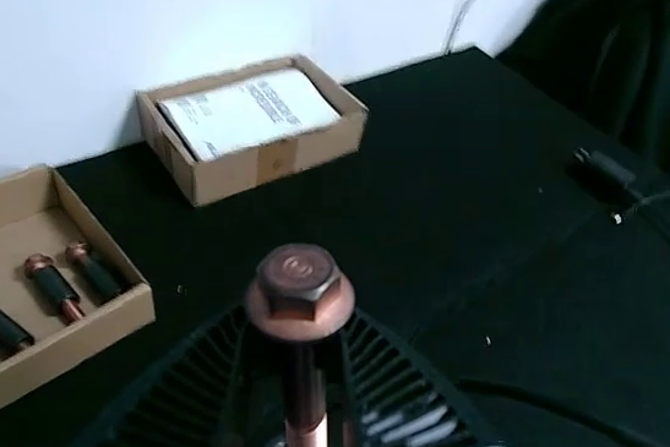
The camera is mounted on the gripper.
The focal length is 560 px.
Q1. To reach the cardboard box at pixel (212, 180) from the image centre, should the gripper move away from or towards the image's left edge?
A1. towards

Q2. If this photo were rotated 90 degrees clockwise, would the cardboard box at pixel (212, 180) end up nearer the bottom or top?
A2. top

